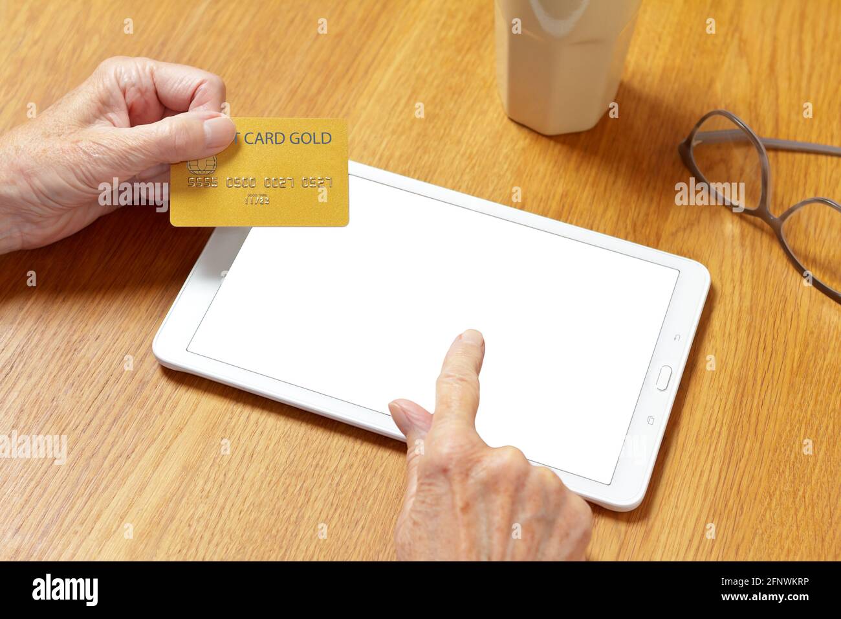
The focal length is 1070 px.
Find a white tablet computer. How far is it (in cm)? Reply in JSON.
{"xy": [435, 289], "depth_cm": 54.1}
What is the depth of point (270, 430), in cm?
52.5
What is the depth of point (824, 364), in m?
0.54
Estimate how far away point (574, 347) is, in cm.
52.7
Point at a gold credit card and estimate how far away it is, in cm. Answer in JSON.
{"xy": [266, 177], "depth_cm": 51.7}
